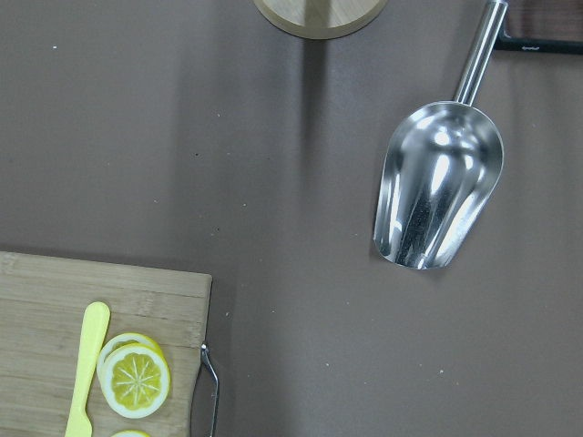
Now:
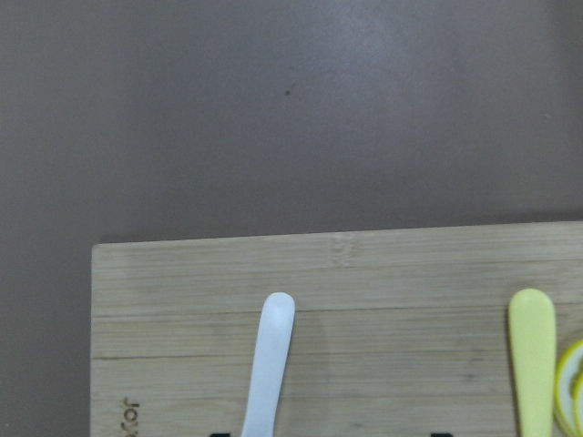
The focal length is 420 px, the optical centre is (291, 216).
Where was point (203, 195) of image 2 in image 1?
out of view
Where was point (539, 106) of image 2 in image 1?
[180, 183]
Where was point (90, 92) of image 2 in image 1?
out of view
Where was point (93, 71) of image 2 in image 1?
out of view
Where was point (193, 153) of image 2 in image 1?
out of view
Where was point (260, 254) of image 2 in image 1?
out of view
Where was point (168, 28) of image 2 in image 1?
out of view
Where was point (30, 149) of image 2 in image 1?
out of view
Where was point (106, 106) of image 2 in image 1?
out of view
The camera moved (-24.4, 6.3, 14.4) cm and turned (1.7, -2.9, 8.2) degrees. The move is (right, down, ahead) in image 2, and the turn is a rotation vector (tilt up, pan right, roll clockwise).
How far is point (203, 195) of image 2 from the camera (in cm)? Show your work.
Match in image 1: out of view, so can't triangulate
Depth ≈ 27.4 cm
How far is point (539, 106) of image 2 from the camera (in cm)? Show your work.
Match in image 1: (180, 183)
Lens distortion: small
With the camera's turn undone = (180, 183) rotated by (-1.7, 2.9, -8.2) degrees = (200, 210)
Parallax in x = 200 − 539 = -339 px
Pixels from centre = 200 − 291 = -91 px
Depth = (focal length × move right − pixels from centre × move ahead) / parallax = (420 × (-24.4) − (-91) × 14.4) / (-339) = (-10248 − (-1310.4)) / (-339) = -8937.6 / (-339) = 26.4 cm
